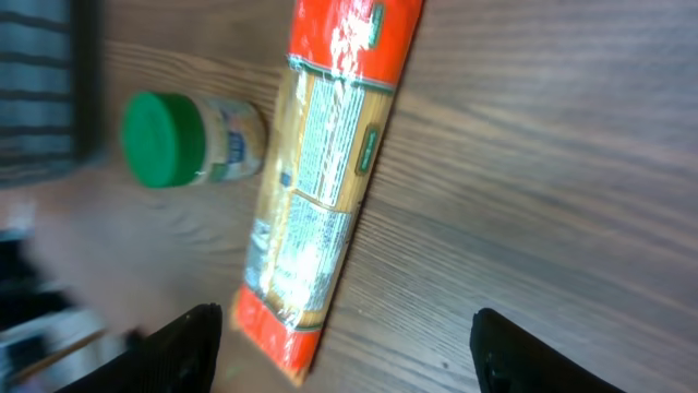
Q1. For the point at 594,257 and the point at 272,237, which is farther from the camera? Answer in a sentence.
A1. Of the pair the point at 594,257 and the point at 272,237, the one farther out is the point at 272,237.

Q2. Work out how far the point at 519,301 is from the camera's viewpoint. Roughly is fine. Answer in a sentence.
A2. The point at 519,301 has a depth from the camera of 20 cm.

Q3. Depth to the point at 550,81, please. Roughly is fine. Answer in a sentence.
A3. The point at 550,81 is at a depth of 18 cm.

Q4. How long would a straight line from the point at 594,257 to the point at 550,81 be? Roughly is fine. Answer in a sentence.
A4. The distance from the point at 594,257 to the point at 550,81 is 9 cm.

